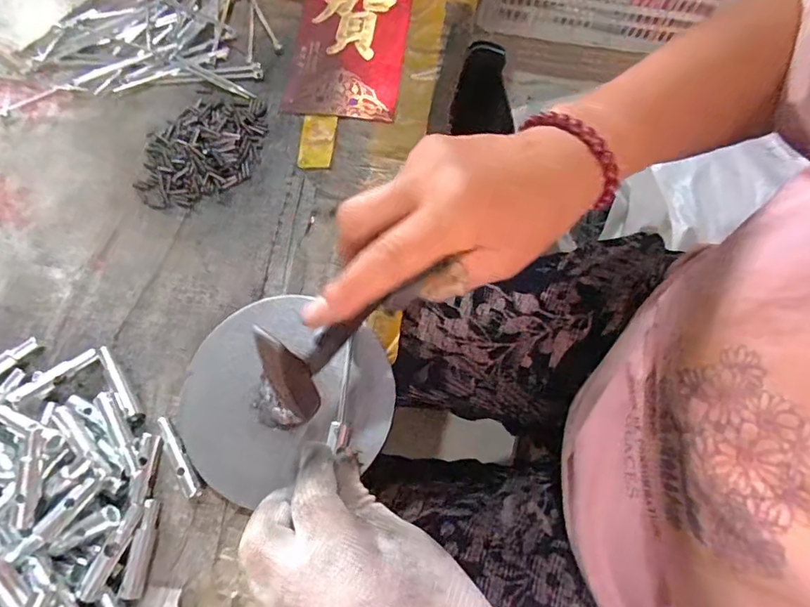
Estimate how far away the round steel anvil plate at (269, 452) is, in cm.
31.6
